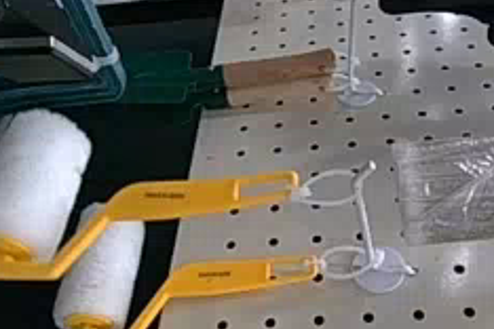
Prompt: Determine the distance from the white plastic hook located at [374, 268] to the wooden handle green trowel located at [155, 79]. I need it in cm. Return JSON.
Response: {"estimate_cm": 23.8}

